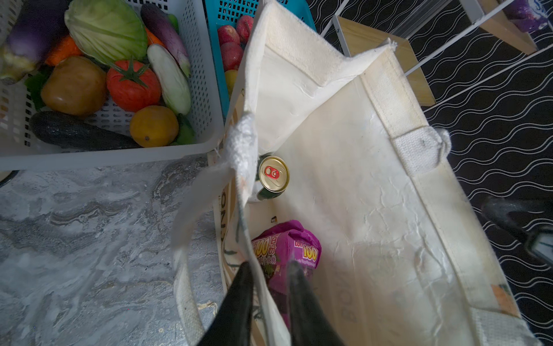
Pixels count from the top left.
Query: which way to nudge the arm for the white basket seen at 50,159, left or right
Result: left
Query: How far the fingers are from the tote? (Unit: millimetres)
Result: 207
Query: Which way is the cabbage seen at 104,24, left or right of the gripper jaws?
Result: left
